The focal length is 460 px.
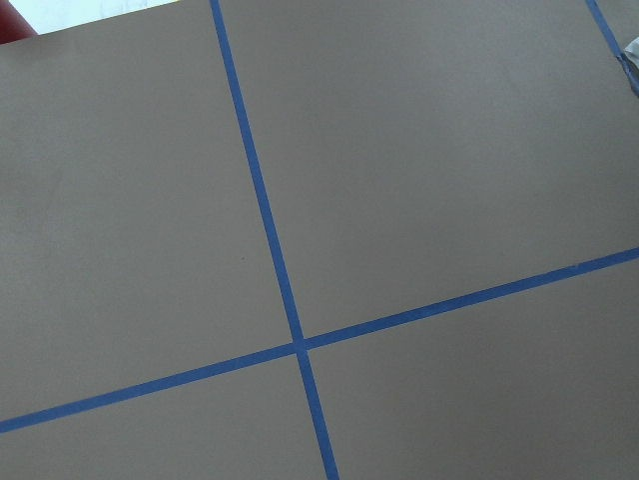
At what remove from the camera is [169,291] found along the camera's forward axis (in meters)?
0.44

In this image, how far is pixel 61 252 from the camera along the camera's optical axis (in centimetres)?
45.1

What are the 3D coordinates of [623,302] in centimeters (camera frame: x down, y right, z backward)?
(5.5, 28.0, -42.7)

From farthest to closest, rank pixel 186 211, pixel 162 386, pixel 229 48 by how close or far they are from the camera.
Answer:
pixel 229 48, pixel 186 211, pixel 162 386

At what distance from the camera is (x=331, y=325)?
0.43 metres

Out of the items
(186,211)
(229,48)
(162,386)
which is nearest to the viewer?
(162,386)

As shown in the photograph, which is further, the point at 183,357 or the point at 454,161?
the point at 454,161

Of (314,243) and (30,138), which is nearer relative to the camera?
(314,243)

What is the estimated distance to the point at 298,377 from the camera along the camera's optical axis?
418mm

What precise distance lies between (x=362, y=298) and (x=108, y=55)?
0.38 meters

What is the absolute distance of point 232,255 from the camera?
1.464 ft

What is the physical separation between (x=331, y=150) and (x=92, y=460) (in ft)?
1.18

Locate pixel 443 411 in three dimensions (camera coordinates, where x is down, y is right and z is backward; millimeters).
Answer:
(148, 109, -408)

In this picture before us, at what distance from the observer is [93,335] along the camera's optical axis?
431mm

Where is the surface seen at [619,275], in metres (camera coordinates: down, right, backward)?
(0.031, 0.280, -0.433)

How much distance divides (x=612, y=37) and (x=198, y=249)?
49.0 cm

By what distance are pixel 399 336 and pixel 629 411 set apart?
208 mm

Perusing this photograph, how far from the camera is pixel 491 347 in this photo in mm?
420

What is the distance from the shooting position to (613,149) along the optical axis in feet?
1.52

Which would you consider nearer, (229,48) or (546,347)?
(546,347)

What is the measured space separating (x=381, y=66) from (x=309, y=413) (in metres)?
0.35

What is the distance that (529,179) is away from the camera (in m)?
0.46

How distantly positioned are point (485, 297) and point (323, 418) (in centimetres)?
18.4
